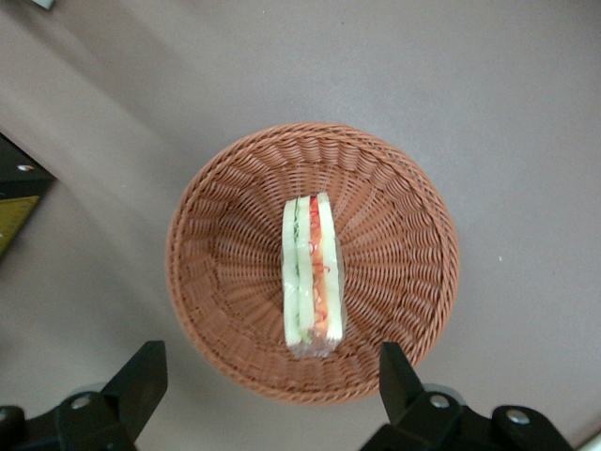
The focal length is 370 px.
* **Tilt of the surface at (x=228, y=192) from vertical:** 29°
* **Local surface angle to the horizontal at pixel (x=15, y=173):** 90°
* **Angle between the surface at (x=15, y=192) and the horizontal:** 88°
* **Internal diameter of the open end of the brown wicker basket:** 27.5 cm
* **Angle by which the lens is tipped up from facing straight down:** 11°
